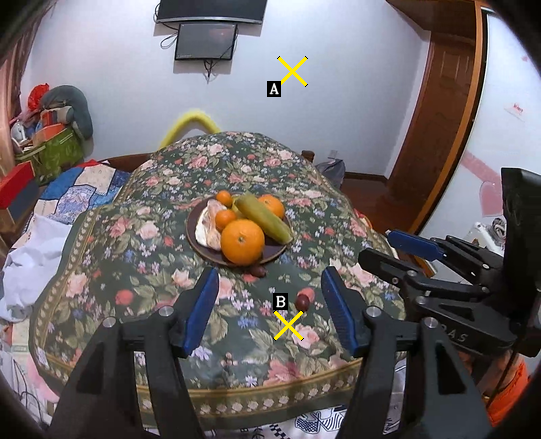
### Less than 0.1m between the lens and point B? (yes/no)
No.

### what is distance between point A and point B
1.636m.

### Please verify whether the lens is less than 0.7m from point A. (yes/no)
No.

